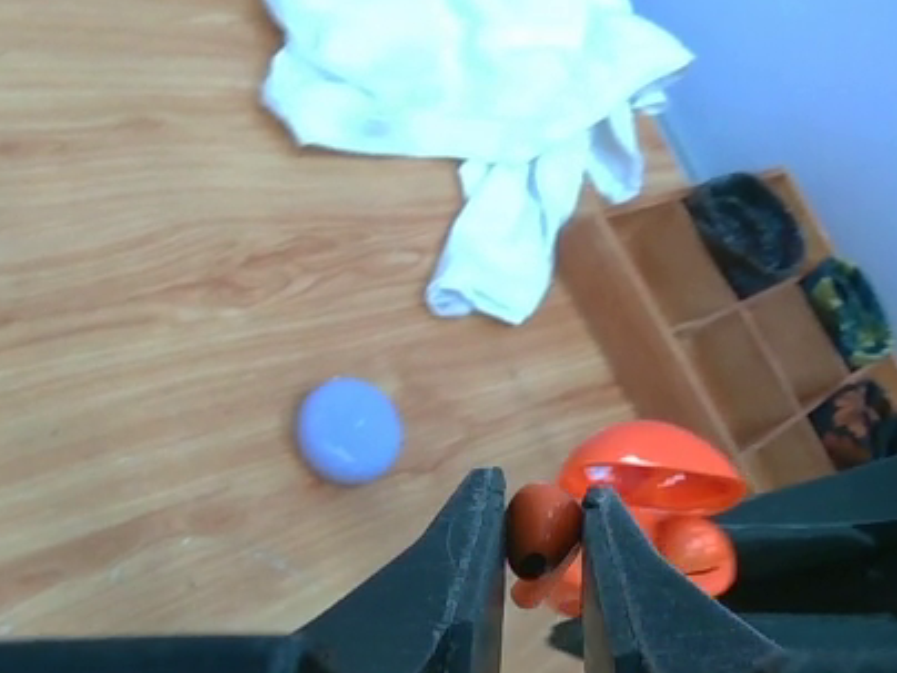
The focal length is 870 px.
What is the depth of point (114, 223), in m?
0.381
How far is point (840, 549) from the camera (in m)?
0.236
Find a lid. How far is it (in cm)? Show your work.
Pixel: (653, 463)
Endpoints: (569, 456), (737, 473)
Span in the image = √((737 - 569)² + (473 - 456)²) = 169 px
Actual span ≈ 4.0 cm
Depth = focal length × actual span / span in the image = 870 × 4.0 / 169 = 20.6 cm
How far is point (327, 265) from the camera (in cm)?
44.4
